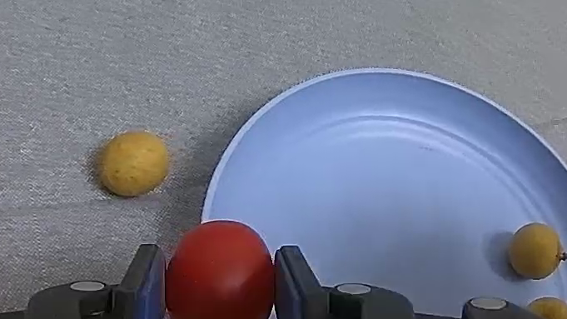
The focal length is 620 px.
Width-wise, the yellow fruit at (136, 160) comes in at twenty-nine millimetres.
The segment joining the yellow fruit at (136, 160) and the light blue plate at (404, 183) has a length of one hundred twenty-seven millimetres.
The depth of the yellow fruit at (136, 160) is two hundred fifty-one millimetres.
